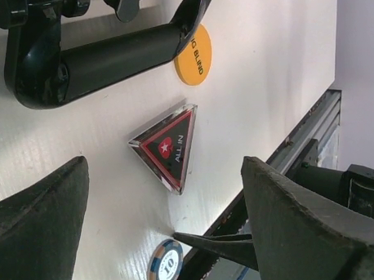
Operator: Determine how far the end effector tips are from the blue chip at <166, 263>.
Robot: 6 in
